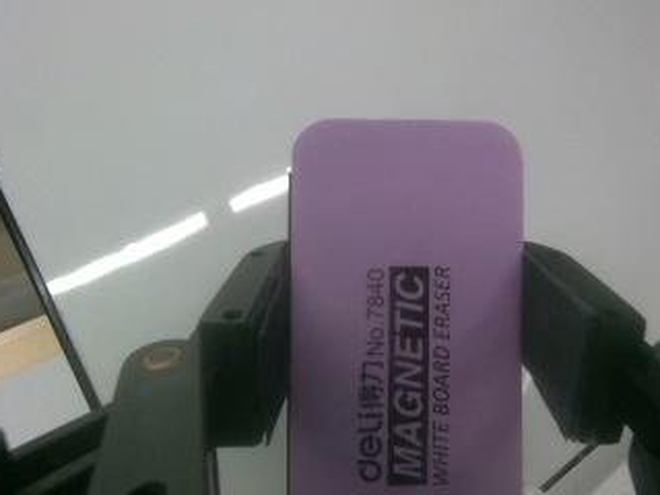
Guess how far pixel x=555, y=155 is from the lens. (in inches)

Approx. 8.5 inches.

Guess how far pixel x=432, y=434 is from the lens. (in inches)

Approx. 3.3 inches.

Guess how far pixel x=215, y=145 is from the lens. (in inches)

Approx. 6.9 inches.

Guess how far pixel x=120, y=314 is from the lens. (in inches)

Approx. 6.1 inches.

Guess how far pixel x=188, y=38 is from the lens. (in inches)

Approx. 7.2 inches.

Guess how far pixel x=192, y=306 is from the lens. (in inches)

Approx. 6.4 inches.

